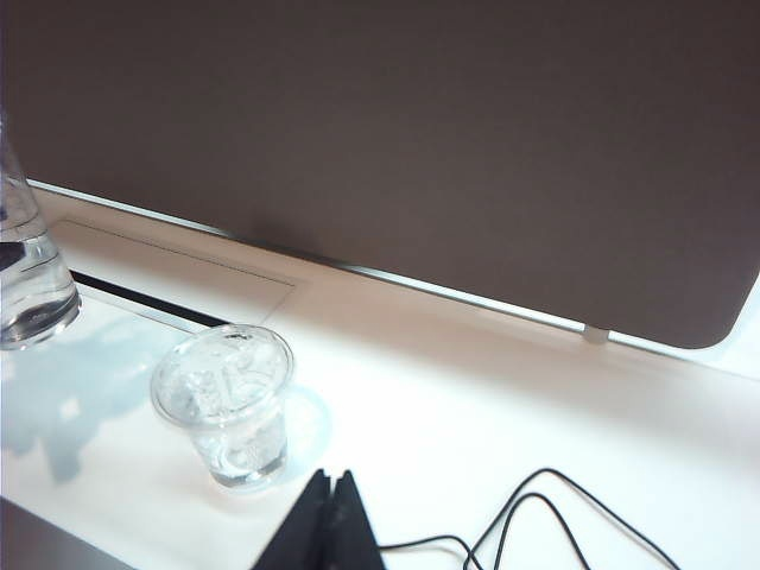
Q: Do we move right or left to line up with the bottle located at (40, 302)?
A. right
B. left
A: B
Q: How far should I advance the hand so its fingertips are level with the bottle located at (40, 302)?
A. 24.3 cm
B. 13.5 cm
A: A
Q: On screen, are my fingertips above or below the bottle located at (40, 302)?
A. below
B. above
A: A
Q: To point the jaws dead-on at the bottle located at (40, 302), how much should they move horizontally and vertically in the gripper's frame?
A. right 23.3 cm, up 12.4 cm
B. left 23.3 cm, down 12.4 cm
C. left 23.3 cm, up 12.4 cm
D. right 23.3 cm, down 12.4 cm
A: B
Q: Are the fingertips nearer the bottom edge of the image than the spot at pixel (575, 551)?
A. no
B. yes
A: A
